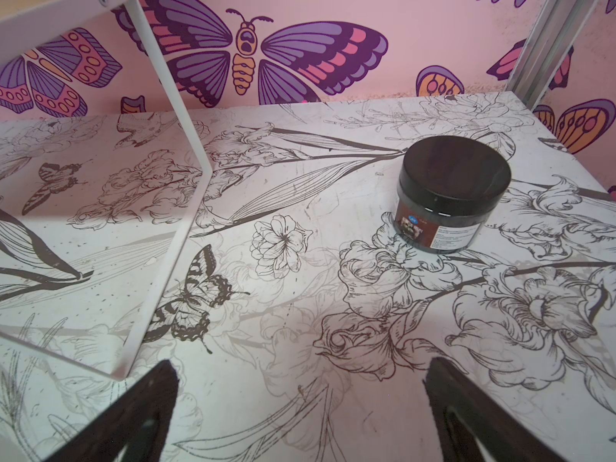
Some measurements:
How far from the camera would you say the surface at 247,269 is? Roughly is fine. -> Somewhere near 9 in.
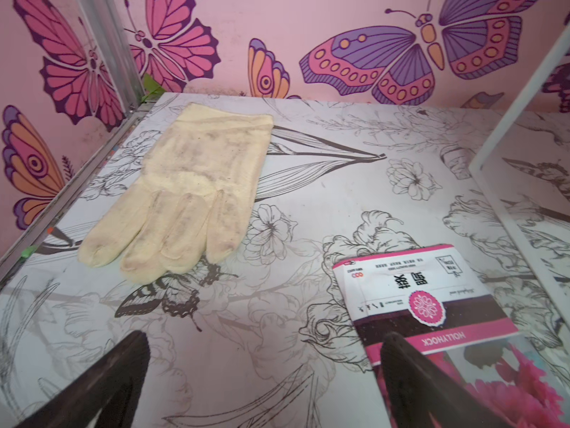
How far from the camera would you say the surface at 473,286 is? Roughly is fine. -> Somewhere near 8 in.
